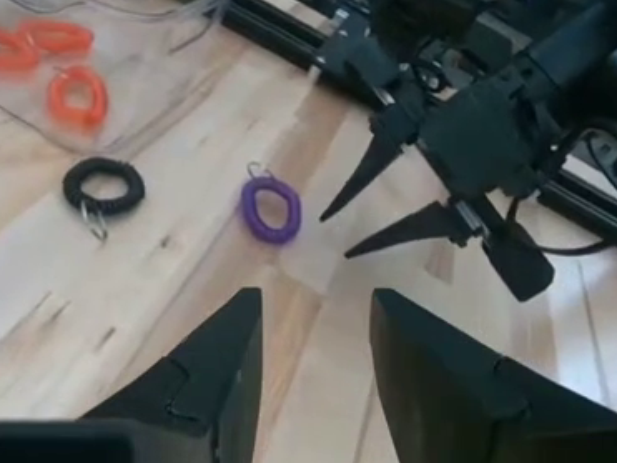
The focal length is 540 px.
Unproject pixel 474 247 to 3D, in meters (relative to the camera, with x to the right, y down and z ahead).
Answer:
(0.144, 0.013, 0.480)

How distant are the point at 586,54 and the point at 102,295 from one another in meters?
0.27

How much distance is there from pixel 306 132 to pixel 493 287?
0.21m

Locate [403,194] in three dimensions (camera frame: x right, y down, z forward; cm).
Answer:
(8.5, -3.4, 49.5)

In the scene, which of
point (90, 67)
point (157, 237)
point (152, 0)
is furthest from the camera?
point (152, 0)

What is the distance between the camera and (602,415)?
0.209 feet

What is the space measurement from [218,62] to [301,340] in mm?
318

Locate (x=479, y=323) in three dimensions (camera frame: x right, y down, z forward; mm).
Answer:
(126, 68, 408)

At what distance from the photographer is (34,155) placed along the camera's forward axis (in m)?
0.33

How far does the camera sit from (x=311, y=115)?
52.4 centimetres

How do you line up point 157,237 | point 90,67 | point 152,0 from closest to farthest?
point 157,237 < point 90,67 < point 152,0

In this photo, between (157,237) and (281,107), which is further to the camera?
(281,107)

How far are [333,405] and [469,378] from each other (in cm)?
24.2

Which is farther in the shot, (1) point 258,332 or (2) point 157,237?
(2) point 157,237

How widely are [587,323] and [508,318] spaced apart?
9.5 centimetres

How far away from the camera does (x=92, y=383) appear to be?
0.25 m

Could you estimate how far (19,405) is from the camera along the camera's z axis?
226mm

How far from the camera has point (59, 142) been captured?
0.35 m

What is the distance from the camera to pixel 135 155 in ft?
1.22

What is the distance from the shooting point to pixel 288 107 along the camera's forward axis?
0.52 meters

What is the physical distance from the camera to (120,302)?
0.933ft

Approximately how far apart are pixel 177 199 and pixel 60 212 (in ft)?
0.26

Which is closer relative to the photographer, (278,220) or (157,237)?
(157,237)
